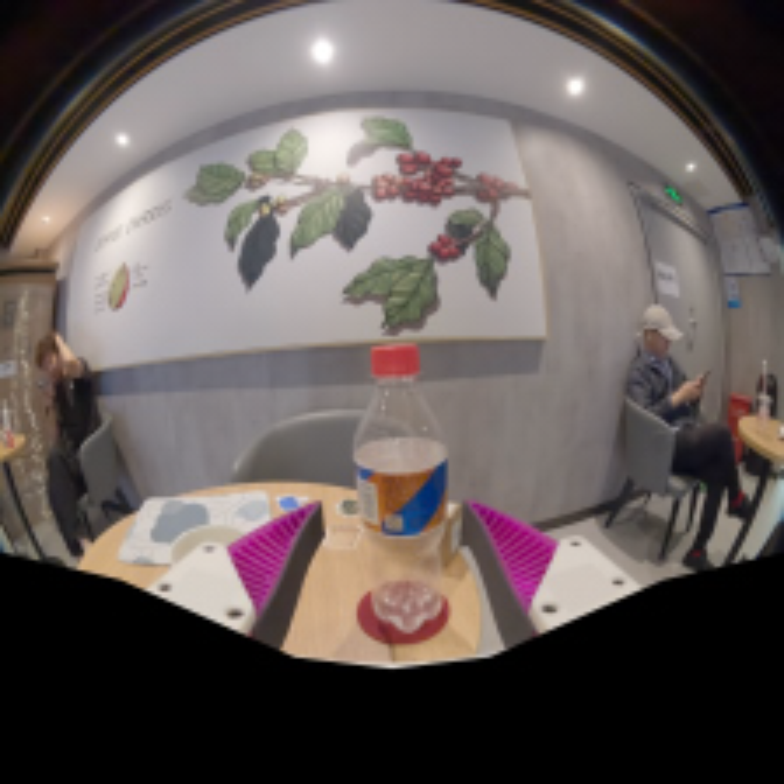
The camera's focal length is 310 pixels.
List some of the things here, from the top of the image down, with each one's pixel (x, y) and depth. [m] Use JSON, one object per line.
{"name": "botanical wall picture", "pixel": [292, 211], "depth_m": 1.105}
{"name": "grey chair", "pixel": [313, 446], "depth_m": 1.124}
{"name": "plastic bottle with red cap", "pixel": [400, 453], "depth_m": 0.171}
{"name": "white bowl", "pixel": [218, 533], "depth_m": 0.231}
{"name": "red round coaster", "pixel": [365, 614], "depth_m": 0.245}

